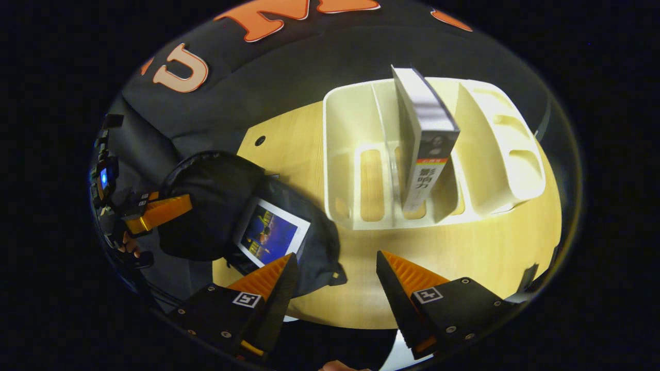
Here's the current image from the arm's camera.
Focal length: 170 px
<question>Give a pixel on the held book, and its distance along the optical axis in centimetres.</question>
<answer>No held book visible</answer>
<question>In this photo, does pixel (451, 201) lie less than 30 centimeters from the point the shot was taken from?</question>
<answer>Yes</answer>
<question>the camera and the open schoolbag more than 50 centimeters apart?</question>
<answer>No</answer>
